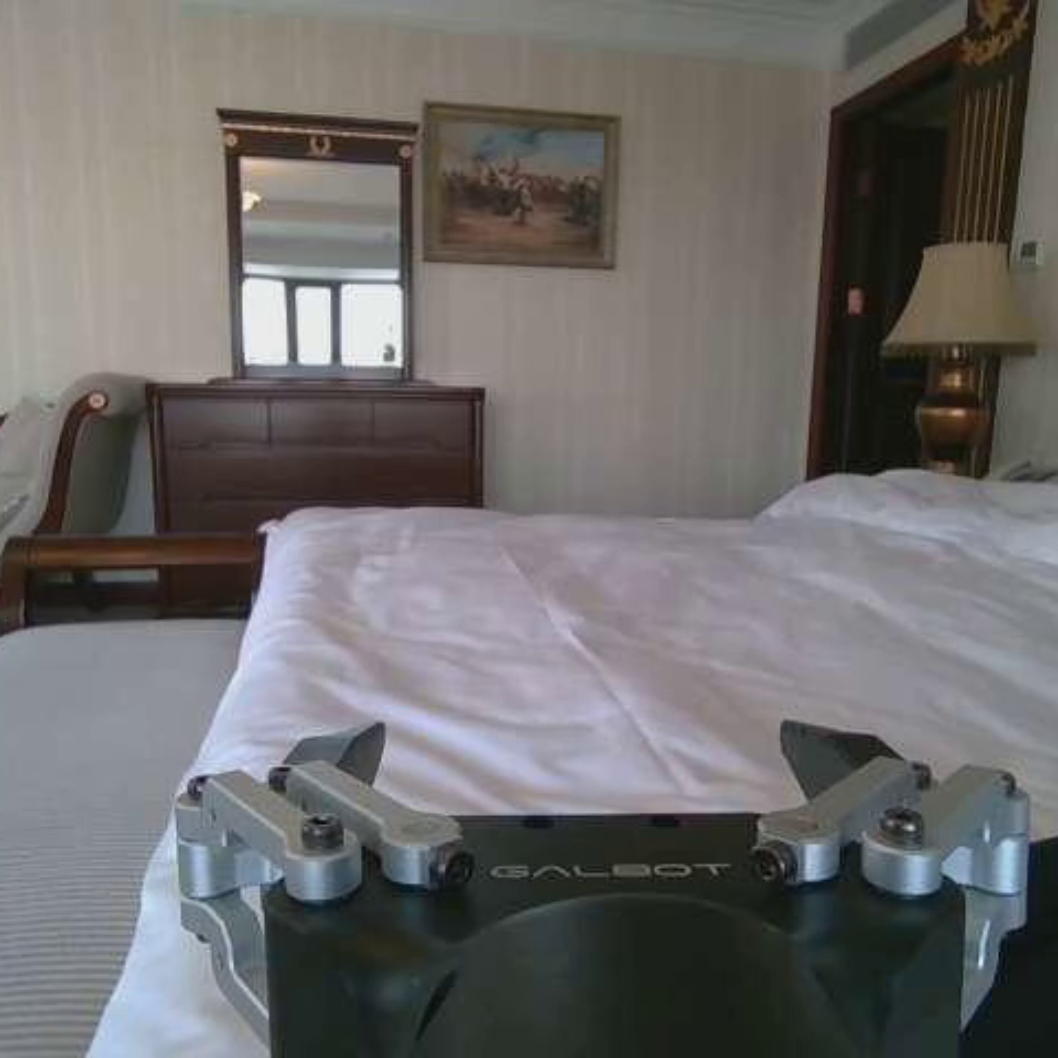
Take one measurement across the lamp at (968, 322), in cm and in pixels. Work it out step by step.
True span ≈ 59.3 cm
Endpoints: (921, 440), (1000, 246)
Span in pixels = √((1000 - 921)² + (440 - 246)²) = 209 px
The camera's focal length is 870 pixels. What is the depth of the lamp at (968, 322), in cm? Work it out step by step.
Distance from the camera = focal length · true span / span in pixels = 870 · 59.3 / 209 = 246.8 cm
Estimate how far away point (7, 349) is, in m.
3.239
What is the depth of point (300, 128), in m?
3.236
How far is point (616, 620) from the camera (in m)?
0.908
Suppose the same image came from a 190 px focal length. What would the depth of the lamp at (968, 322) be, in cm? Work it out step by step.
Distance from the camera = focal length · true span / span in pixels = 190 · 59.3 / 209 = 53.9 cm
